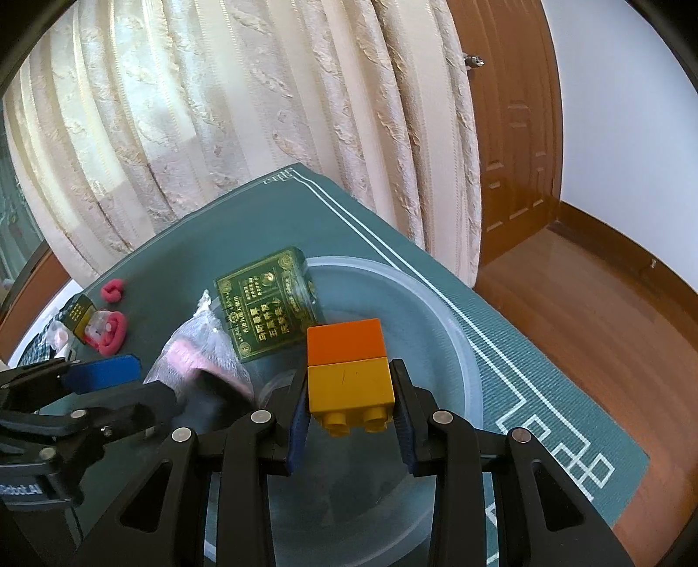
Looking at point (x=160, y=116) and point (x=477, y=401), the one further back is point (x=160, y=116).
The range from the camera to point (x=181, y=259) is 40 cm.
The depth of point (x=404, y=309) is 19 cm.
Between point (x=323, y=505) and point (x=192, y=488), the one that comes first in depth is point (x=192, y=488).
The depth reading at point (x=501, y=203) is 106 cm.
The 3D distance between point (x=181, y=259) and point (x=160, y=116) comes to 39 cm.
